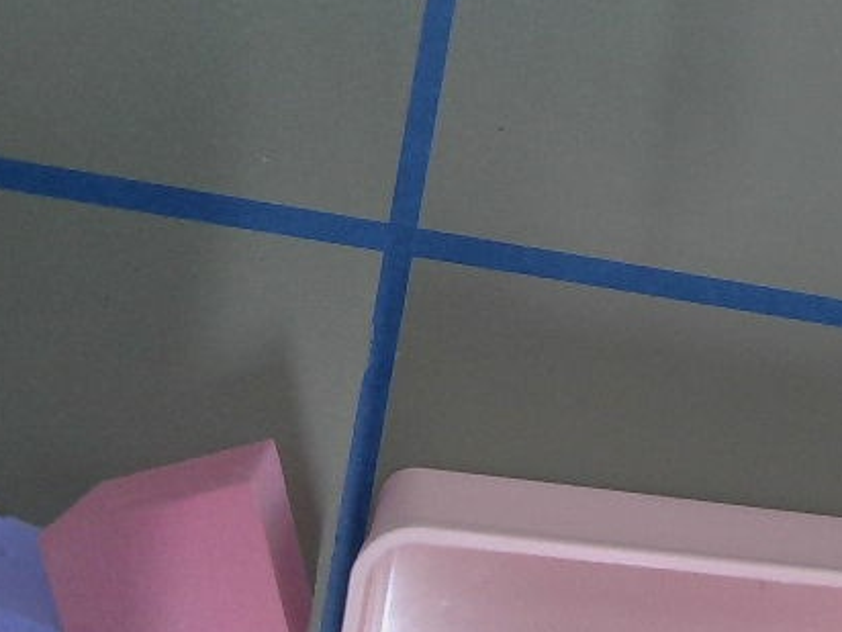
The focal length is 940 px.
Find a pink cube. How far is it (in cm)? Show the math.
Pixel: (176, 583)
Edges: (59, 619), (300, 556)
Size in the image = √((300 - 59)² + (619 - 556)²) = 249 px
True size ≈ 7.3 cm
Depth = focal length · true size / size in the image = 940 · 7.3 / 249 = 27.6 cm
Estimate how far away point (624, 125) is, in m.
0.334
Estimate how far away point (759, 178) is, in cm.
34.2
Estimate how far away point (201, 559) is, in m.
0.265
